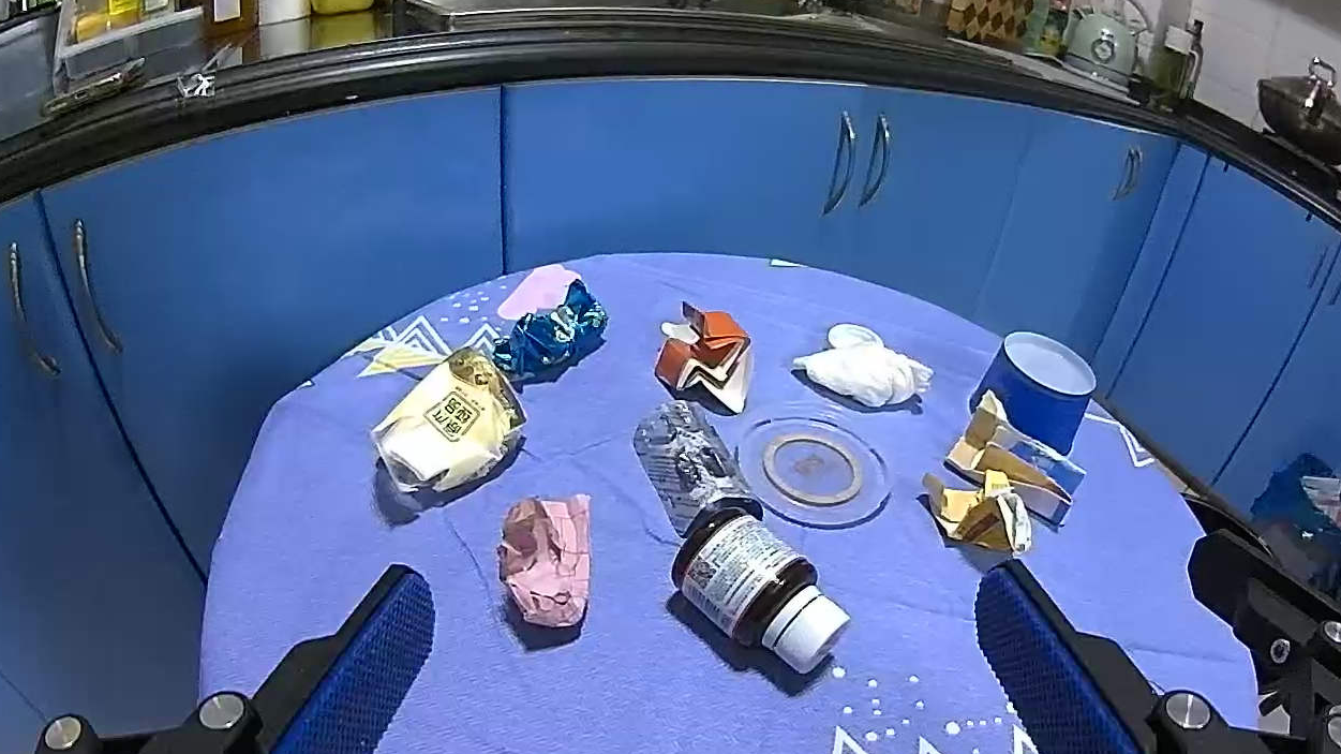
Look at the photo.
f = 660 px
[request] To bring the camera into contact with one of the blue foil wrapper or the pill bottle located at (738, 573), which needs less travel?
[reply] The pill bottle
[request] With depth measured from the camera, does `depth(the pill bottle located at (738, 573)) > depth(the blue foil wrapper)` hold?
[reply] No
